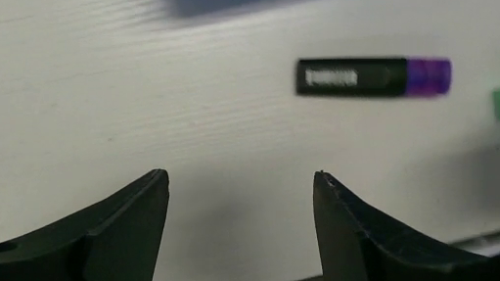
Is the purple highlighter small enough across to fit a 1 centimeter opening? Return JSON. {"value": false}
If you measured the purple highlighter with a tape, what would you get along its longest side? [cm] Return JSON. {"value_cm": 10.4}
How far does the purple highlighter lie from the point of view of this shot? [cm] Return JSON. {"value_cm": 25.3}
